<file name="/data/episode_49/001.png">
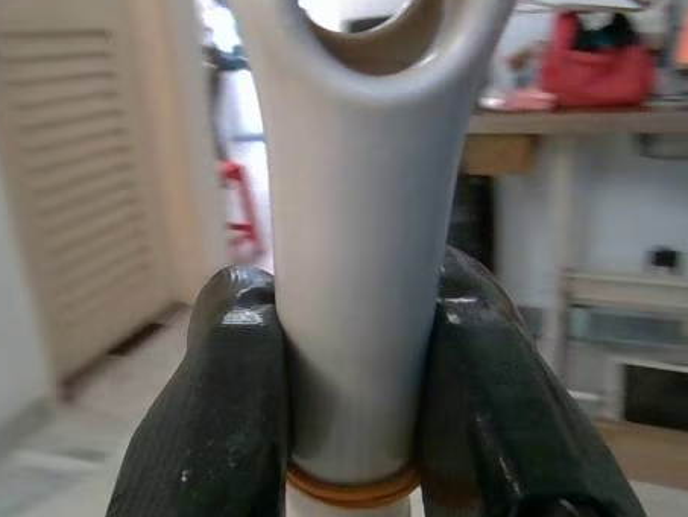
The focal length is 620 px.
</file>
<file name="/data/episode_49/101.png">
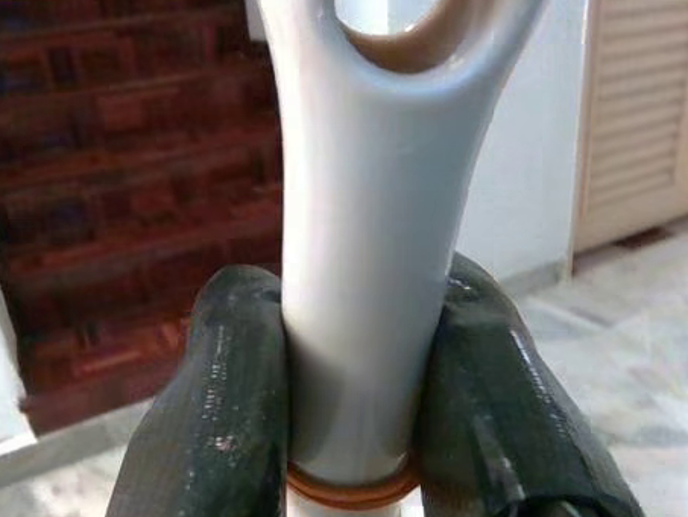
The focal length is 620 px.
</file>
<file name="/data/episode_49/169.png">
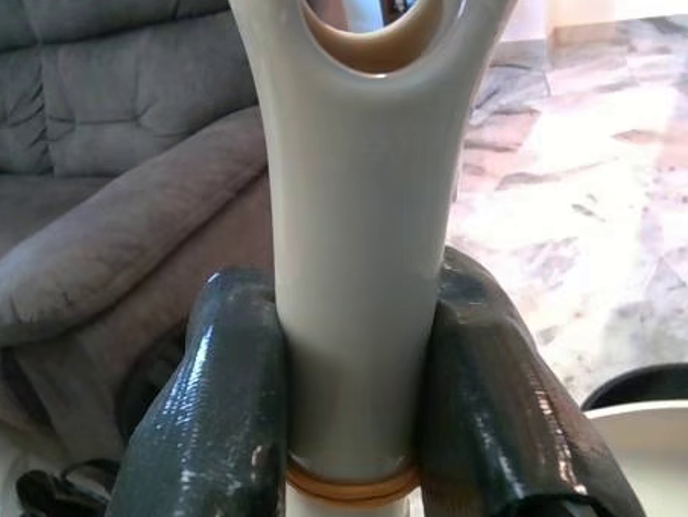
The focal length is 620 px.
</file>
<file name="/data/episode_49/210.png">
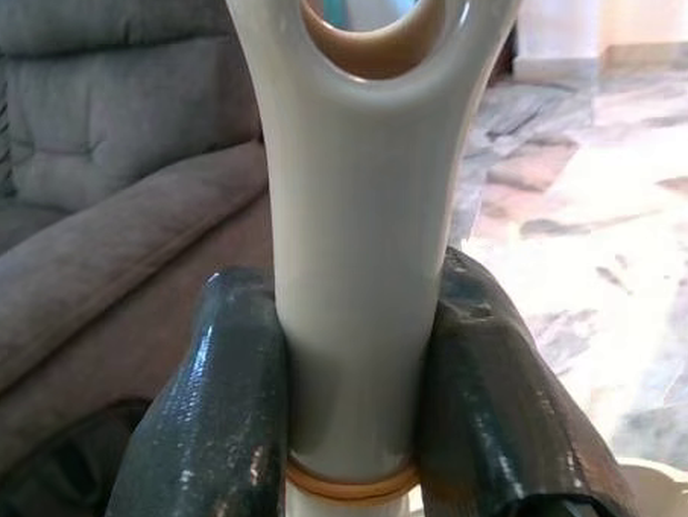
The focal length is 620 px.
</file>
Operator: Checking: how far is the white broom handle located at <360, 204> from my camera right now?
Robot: about 6.6 cm
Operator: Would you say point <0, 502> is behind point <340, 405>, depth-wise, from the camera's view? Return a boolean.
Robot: true
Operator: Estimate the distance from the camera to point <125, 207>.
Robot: about 87.8 cm
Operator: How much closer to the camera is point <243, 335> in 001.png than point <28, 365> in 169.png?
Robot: 84.5 cm
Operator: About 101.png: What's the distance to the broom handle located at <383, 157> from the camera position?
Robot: about 6.2 cm
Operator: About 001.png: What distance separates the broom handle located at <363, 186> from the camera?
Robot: about 6.4 cm
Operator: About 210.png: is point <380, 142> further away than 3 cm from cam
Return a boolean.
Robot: true
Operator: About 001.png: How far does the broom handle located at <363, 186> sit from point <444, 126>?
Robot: about 1.0 cm
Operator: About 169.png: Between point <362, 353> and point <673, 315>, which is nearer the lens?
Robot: point <362, 353>
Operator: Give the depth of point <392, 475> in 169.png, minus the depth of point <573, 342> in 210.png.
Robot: -117.6 cm
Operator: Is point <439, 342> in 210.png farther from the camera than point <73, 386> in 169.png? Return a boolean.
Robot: false
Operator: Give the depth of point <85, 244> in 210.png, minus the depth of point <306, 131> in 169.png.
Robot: 75.0 cm
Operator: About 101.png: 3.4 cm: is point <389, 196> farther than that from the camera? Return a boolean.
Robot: true
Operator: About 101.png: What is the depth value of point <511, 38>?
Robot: about 6.5 cm
